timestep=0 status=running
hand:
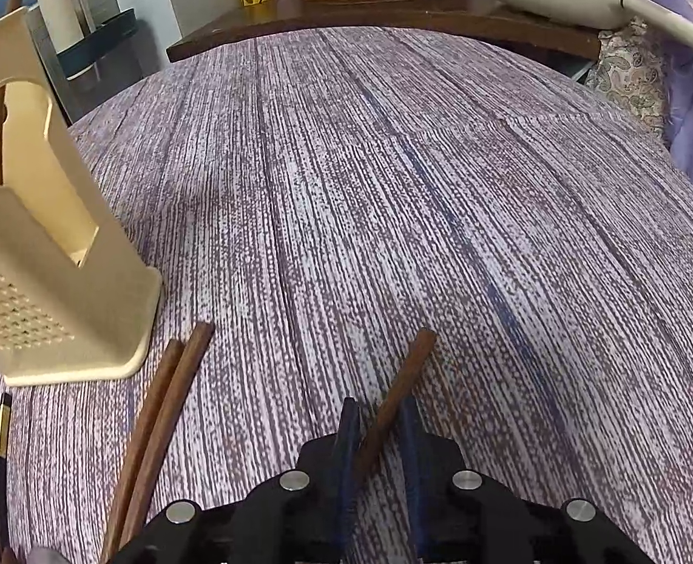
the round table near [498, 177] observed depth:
190 millimetres
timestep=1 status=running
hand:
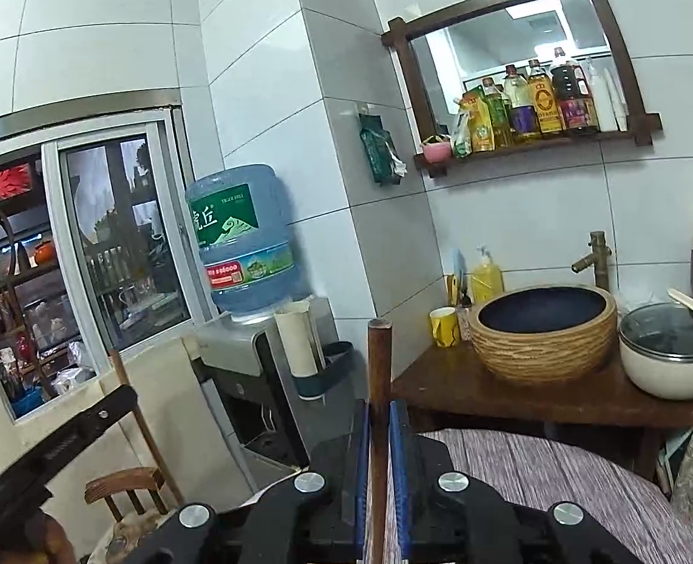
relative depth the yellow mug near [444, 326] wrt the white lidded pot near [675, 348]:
626 millimetres
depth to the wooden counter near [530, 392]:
728 millimetres
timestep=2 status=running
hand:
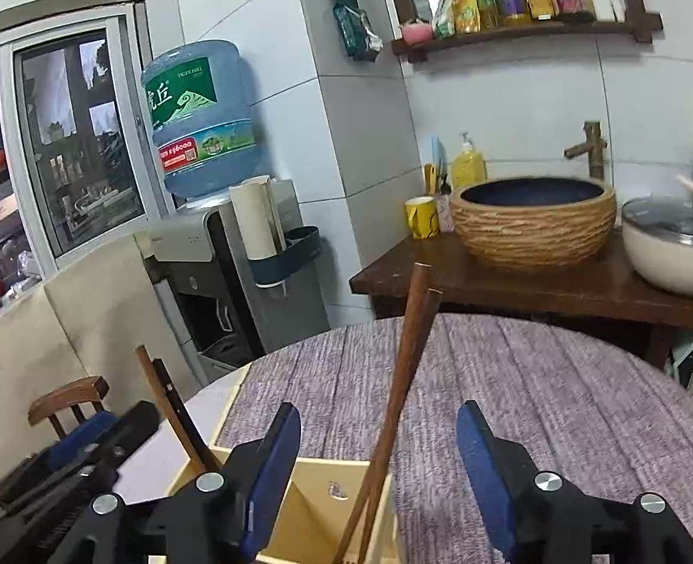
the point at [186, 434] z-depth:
219 millimetres
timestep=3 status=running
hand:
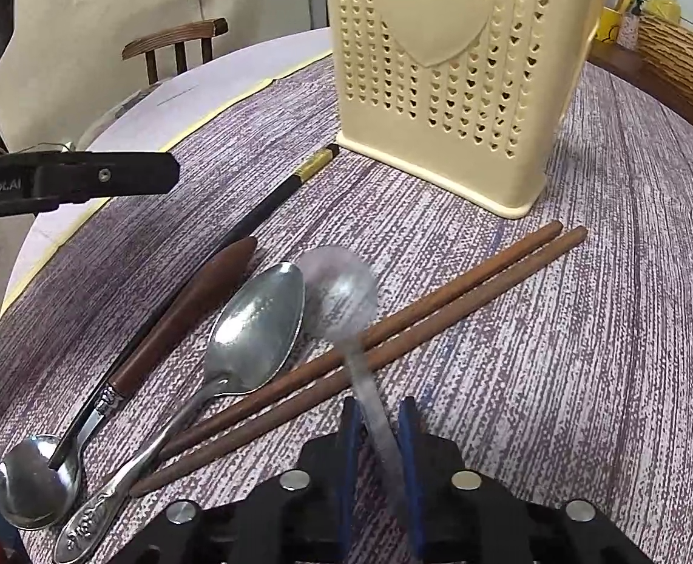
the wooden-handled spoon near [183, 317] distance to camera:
147 millimetres
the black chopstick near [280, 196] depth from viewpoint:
200 millimetres
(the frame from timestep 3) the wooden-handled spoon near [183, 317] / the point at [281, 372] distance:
50 millimetres
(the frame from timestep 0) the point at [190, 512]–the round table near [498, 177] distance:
202 millimetres
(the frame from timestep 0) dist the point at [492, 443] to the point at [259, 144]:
228 millimetres
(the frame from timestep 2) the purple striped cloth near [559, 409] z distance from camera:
358 millimetres
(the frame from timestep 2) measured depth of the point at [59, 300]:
751 millimetres
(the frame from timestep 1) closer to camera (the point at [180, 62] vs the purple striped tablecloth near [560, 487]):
The purple striped tablecloth near [560, 487]
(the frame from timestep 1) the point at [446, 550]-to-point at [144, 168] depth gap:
978 millimetres
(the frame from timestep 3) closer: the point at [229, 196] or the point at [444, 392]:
The point at [444, 392]
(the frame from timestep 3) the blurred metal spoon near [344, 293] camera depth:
159 millimetres
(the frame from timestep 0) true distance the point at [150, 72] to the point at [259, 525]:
980 millimetres
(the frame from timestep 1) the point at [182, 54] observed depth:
1068 millimetres
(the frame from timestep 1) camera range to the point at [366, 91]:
1011 millimetres
